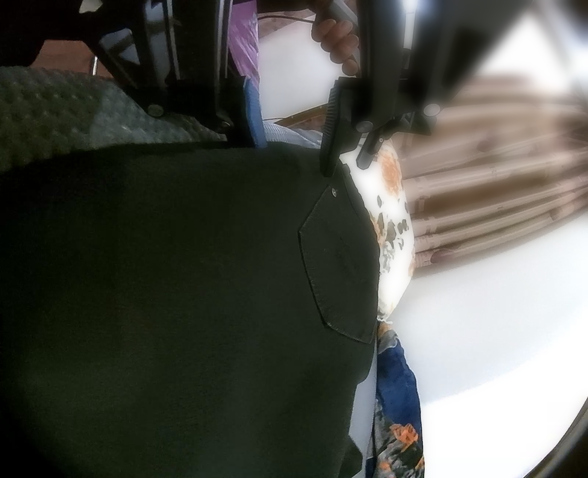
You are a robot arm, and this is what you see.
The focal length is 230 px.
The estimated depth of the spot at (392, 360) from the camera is 495mm.
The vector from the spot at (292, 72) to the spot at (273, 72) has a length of 130mm.
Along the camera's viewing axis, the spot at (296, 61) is 1058mm out.
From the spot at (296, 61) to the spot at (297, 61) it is 10mm.
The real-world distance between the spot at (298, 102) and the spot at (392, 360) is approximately 1232mm.
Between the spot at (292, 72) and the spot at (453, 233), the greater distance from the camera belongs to the spot at (292, 72).
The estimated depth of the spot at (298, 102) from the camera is 1090mm.
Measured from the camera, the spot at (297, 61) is 1055mm away.
